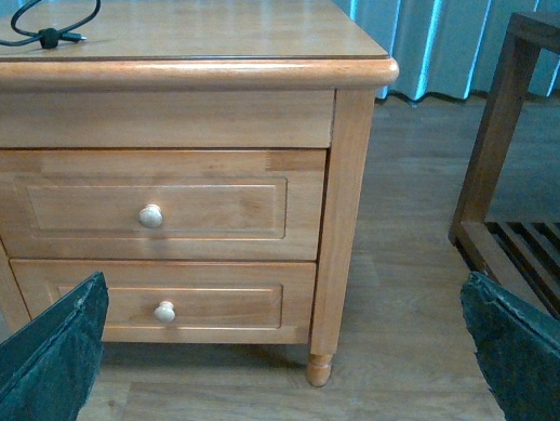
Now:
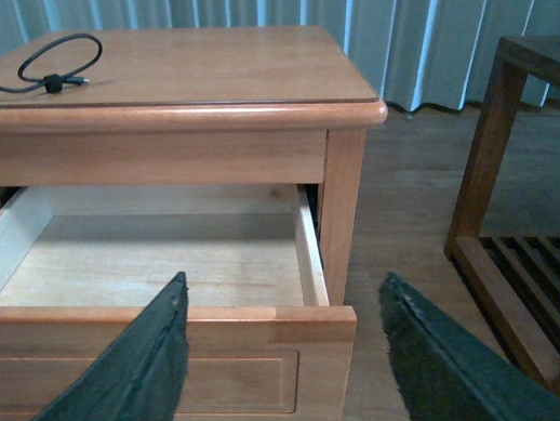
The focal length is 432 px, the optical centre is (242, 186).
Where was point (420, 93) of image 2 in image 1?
[424, 81]
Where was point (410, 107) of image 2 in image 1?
[414, 96]
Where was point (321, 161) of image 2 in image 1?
[328, 124]
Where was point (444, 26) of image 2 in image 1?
[451, 12]
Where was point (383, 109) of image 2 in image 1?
[394, 67]
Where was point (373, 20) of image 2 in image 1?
[379, 5]
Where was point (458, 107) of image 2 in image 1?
[463, 97]
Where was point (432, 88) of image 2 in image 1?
[437, 76]
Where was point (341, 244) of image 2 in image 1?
[346, 214]
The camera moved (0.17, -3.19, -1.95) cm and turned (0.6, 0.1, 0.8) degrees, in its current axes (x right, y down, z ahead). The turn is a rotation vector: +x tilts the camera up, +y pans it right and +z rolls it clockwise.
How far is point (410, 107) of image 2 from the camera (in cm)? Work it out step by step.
Same point in image 1: (414, 96)
Lens distortion: small
Corrected for the turn = (414, 96) rotated by (-0.6, -0.1, -0.8) degrees = (412, 98)
Parallax in y = 98 − 107 = -9 px, too small to triangulate
Depth ≈ 161.8 cm
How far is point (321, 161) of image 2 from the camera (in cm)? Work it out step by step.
Same point in image 1: (328, 124)
Lens distortion: small
Corrected for the turn = (328, 124) rotated by (-0.6, -0.1, -0.8) degrees = (326, 127)
Parallax in y = 127 − 161 = -34 px
Pixels from centre = 127 − 186 = -59 px
Depth = (focal length × move down − pixels from centre × move ahead) ÷ parallax = (432 × (-3.19) − (-59) × (-1.95)) ÷ (-34) = (-1378.08 − 115.05) ÷ (-34) = -1493.13 ÷ (-34) = 43.9 cm
